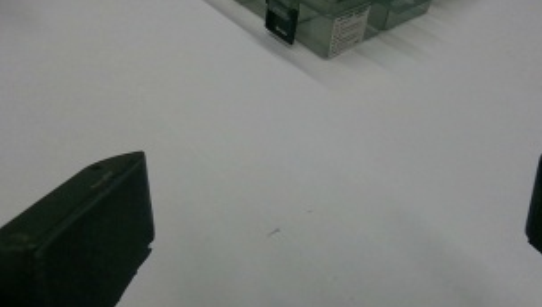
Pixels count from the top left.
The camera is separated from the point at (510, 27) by 30.5 cm.
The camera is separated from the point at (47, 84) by 23.0 cm.
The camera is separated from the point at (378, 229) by 17.2 cm.
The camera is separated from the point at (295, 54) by 26.3 cm.
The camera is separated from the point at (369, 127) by 21.7 cm.
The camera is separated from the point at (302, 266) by 15.9 cm.
